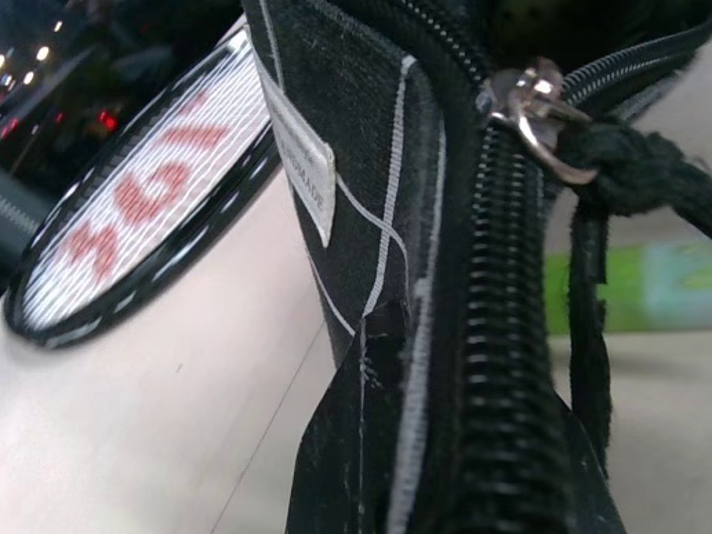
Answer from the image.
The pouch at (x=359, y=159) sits 4.0 in from the camera.
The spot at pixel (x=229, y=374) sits 9.6 in from the camera.
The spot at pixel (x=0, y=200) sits 23.6 in from the camera.
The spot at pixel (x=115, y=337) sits 12.9 in from the camera.
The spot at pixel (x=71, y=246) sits 16.5 in from the camera.
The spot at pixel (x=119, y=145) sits 19.2 in from the camera.
